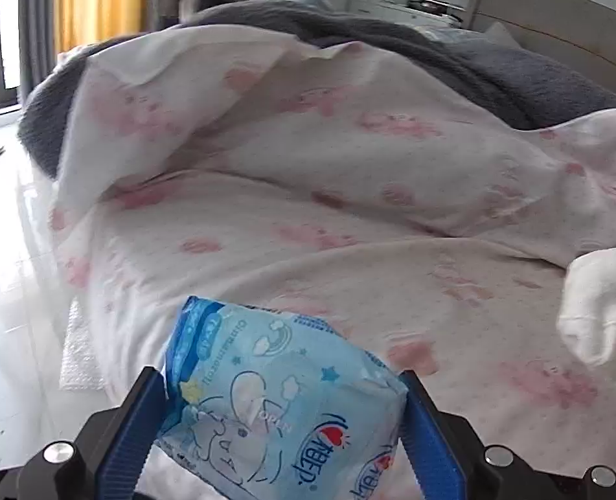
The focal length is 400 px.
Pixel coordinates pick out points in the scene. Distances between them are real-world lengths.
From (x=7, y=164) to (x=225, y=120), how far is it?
141.3 centimetres

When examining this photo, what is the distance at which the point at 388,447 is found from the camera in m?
0.096

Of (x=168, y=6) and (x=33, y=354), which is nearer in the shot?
(x=33, y=354)

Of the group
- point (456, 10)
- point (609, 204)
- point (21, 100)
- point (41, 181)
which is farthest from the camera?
point (456, 10)

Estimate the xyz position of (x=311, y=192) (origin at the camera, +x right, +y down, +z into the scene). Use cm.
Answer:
(0.3, -5.1, 35.2)

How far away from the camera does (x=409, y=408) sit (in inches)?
3.95

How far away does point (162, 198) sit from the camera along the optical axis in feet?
1.056

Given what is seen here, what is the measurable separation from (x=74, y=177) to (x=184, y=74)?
11.7cm

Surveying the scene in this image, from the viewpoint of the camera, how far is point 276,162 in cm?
33.4

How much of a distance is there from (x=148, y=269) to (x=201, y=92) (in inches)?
5.41

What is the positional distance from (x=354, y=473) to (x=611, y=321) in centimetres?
14.3

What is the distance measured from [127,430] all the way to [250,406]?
34 mm

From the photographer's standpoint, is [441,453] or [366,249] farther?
[366,249]

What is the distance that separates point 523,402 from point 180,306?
210 mm

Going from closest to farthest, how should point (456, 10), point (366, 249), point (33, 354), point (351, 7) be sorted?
point (366, 249) < point (33, 354) < point (456, 10) < point (351, 7)

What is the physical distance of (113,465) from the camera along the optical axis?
0.067 metres

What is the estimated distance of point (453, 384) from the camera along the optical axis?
195 mm

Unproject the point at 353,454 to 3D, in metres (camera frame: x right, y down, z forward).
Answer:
(0.013, 0.052, 0.093)

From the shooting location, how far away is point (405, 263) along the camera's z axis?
0.287 metres

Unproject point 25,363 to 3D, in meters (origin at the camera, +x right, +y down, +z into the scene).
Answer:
(-0.542, 0.213, 0.604)

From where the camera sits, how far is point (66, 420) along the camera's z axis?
54.2 cm

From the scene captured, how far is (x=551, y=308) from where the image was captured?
27.7 cm
